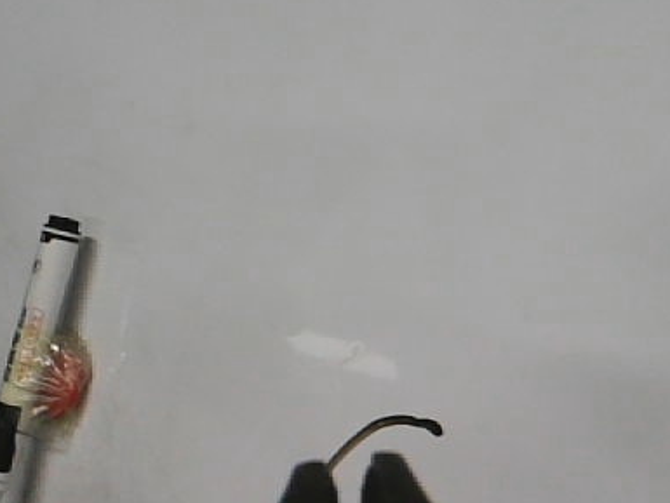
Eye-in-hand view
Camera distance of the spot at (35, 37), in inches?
Roughly 17.0 in.
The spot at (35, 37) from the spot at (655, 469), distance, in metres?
Roughly 0.352 m.
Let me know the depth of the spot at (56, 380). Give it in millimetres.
Roughly 367 mm.
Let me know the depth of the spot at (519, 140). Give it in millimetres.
Roughly 268 mm.
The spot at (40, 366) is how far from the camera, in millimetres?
Roughly 364 mm.
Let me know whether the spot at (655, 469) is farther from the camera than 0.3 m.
No.
